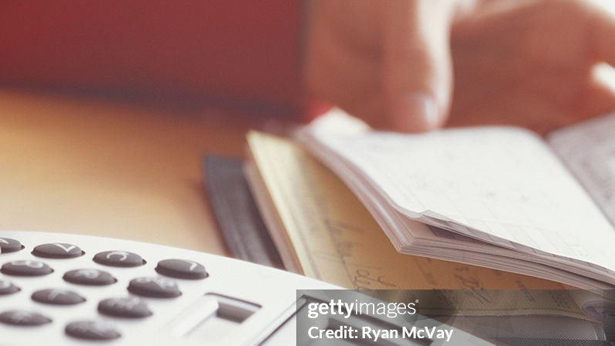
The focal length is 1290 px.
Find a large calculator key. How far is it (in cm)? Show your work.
Pixel: (92, 330)
Edge pixels: (64, 327), (121, 333)
Apparent size = √((121 - 64)² + (333 - 327)²) = 57 px
Real size ≈ 1.4 cm
Depth = focal length × real size / apparent size = 1290 × 1.4 / 57 = 31.7 cm
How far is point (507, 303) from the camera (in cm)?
39.0
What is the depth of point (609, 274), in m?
0.372
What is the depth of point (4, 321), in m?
0.313
